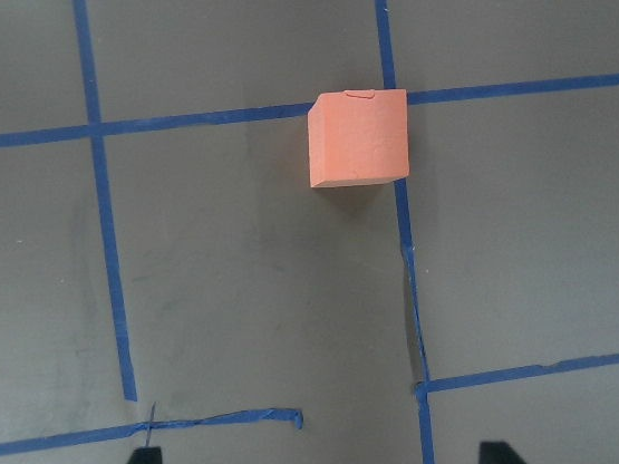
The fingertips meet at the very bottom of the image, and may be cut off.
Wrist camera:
Question: how far left right up down to get on the orange block
Answer: 1.6 in right, then 5.3 in up

Question: Need depth of the orange block from the camera.
Answer: 14.1 in

